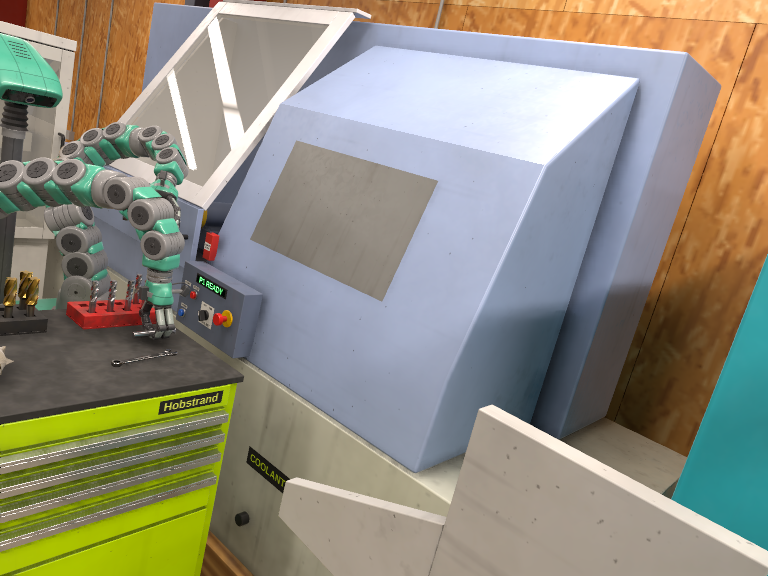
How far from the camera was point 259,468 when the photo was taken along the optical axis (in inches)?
75.07

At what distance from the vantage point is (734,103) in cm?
221.2

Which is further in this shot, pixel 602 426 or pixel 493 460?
pixel 602 426

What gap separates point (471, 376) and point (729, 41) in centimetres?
163.9

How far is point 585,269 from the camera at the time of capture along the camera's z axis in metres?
1.855

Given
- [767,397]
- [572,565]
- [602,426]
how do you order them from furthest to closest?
[602,426] → [767,397] → [572,565]

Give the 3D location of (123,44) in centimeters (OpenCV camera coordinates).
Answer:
(-213.4, -199.5, 505.3)

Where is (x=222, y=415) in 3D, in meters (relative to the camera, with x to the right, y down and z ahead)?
(-0.376, 0.297, 1.435)

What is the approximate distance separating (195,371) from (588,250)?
1.170 m

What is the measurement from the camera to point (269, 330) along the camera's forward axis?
1.898 meters

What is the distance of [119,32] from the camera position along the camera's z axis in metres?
5.090

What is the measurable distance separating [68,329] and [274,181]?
0.814m

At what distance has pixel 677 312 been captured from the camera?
92.74 inches

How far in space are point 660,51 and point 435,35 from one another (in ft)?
2.603

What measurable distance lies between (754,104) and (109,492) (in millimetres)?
2338

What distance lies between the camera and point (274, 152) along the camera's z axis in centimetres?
207.6

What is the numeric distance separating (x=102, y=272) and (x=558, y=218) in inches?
55.28

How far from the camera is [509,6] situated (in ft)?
9.115

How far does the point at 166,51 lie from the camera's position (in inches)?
130.98

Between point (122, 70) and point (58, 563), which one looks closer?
point (58, 563)

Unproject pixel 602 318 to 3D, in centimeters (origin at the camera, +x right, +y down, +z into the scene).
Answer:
(65.6, 9.2, 185.3)

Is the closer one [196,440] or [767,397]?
[767,397]

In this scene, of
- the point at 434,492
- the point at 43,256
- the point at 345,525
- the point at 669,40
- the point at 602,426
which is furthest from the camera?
the point at 43,256
